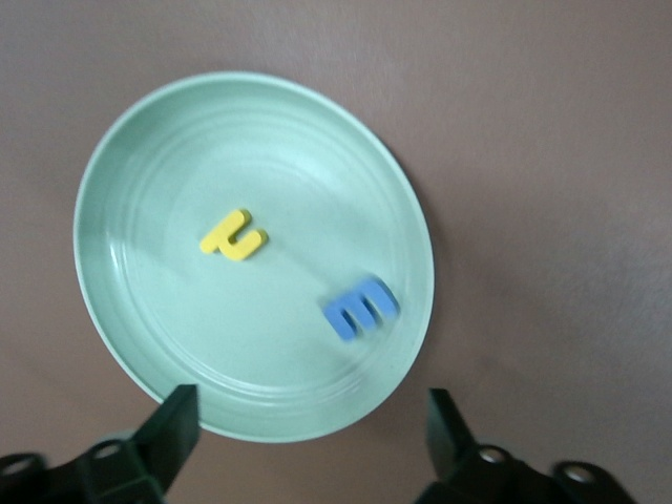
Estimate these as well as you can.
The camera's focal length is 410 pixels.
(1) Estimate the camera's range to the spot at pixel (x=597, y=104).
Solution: That's 18.5 cm.
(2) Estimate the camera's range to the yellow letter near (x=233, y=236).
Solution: That's 22.9 cm.
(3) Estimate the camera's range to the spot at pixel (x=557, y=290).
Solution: That's 20.8 cm.
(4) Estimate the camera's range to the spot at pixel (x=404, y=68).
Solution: That's 19.8 cm.
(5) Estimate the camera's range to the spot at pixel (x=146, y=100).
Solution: That's 20.0 cm.
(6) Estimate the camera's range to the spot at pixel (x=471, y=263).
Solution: That's 21.3 cm.
